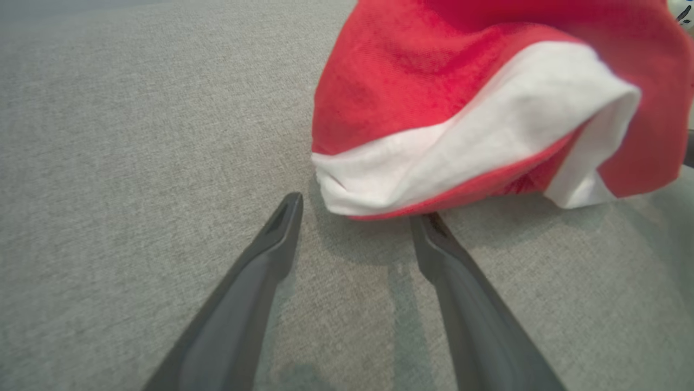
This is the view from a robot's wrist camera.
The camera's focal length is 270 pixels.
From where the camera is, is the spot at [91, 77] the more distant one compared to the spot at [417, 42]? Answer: yes
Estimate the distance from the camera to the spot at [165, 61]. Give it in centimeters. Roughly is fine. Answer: 17 cm
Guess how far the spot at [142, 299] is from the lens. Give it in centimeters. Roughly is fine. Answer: 9 cm
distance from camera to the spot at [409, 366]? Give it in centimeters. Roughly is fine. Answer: 10 cm
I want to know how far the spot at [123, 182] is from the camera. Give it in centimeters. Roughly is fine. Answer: 12 cm
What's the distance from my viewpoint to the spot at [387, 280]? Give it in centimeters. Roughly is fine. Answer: 11 cm
